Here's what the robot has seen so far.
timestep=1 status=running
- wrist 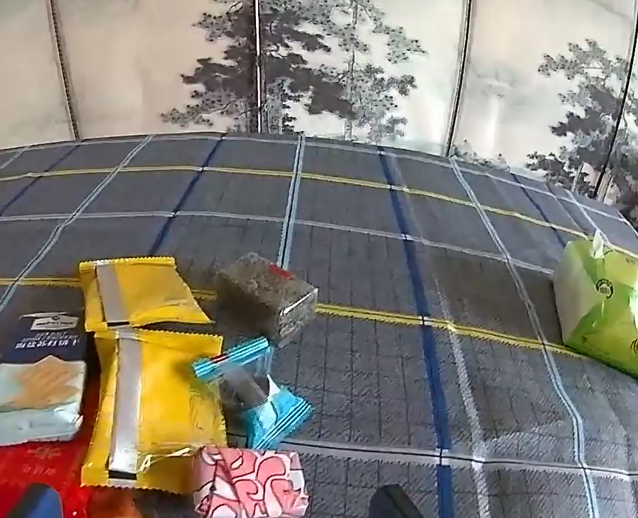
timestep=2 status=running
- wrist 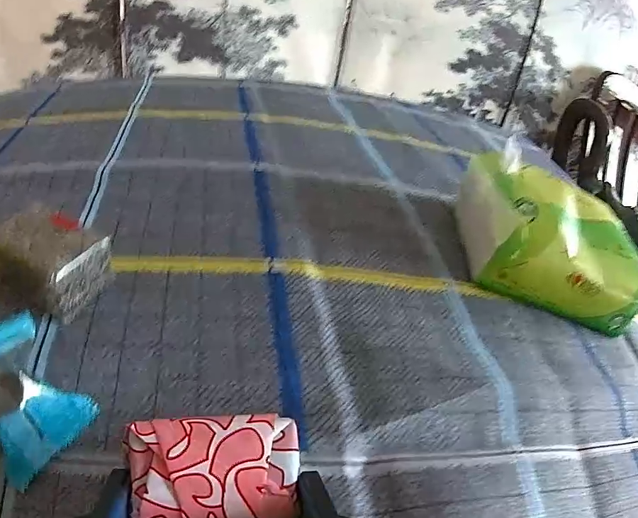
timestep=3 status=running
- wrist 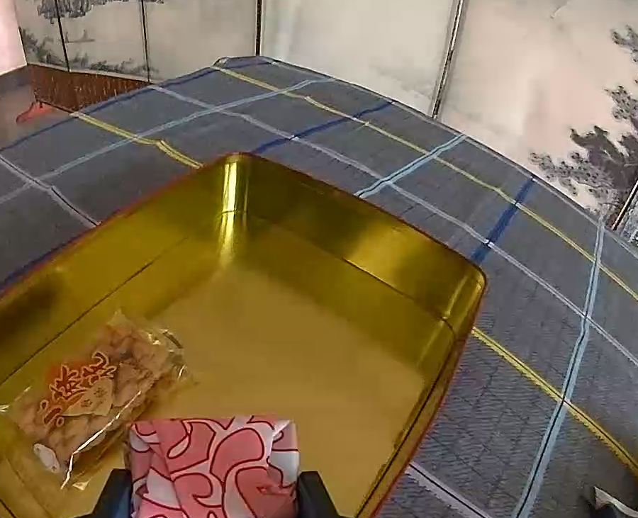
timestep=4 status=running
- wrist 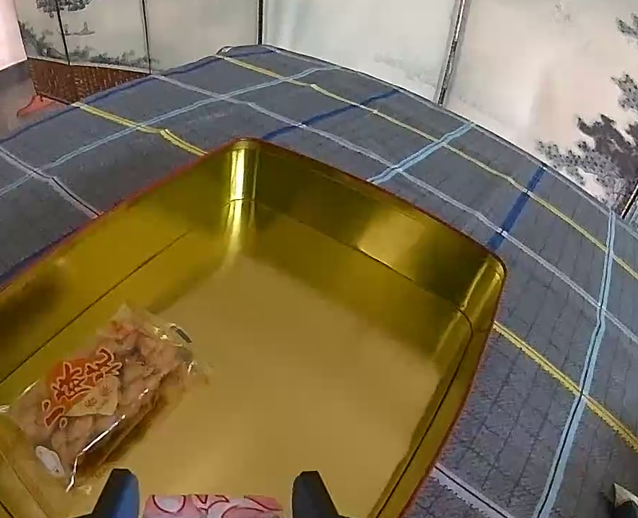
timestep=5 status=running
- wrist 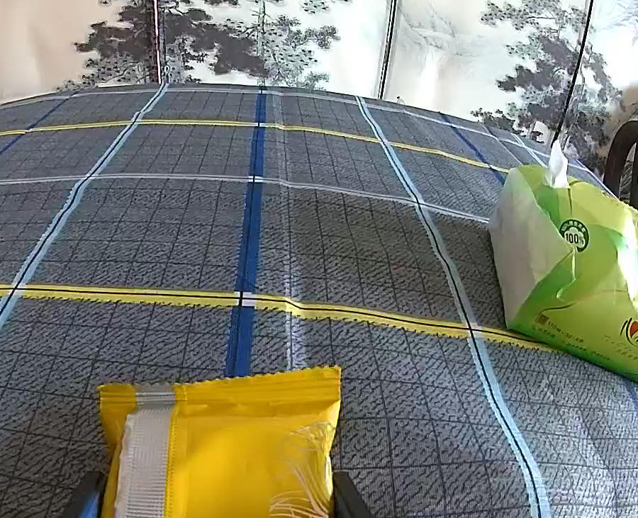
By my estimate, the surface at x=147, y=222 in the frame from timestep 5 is 212mm from the camera.
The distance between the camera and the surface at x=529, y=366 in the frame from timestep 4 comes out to 236mm.
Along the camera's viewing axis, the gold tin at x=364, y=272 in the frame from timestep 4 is 261mm out.
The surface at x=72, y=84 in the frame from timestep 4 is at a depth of 1624mm.
